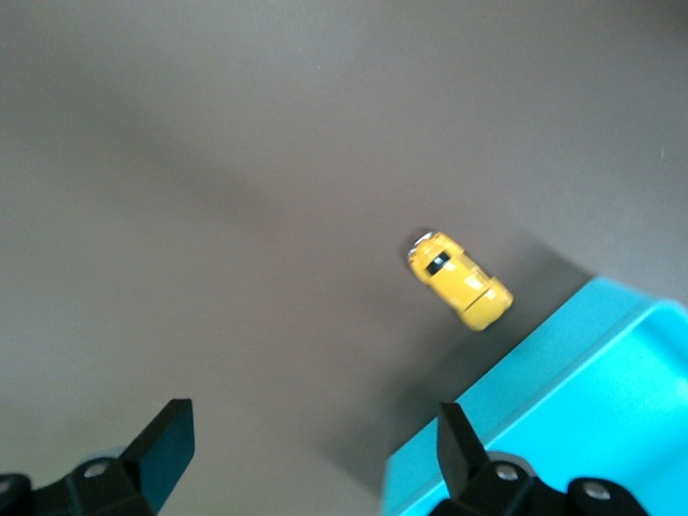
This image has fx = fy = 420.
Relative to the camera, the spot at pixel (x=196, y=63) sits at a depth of 14.9 inches.
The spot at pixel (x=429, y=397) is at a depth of 17.6 inches.
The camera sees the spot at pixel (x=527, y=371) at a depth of 14.5 inches.
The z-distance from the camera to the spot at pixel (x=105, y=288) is 17.6 inches.
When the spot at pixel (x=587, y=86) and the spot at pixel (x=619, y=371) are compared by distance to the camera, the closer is the spot at pixel (x=587, y=86).
